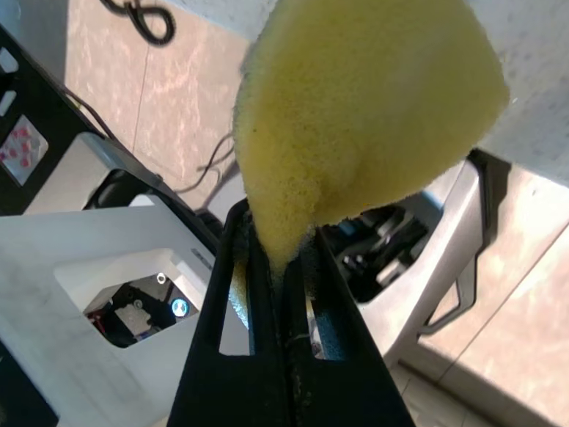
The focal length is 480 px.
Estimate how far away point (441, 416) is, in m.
1.242
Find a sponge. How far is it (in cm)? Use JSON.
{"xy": [361, 101], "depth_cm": 10.0}
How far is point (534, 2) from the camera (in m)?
0.215
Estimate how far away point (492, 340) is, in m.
1.206
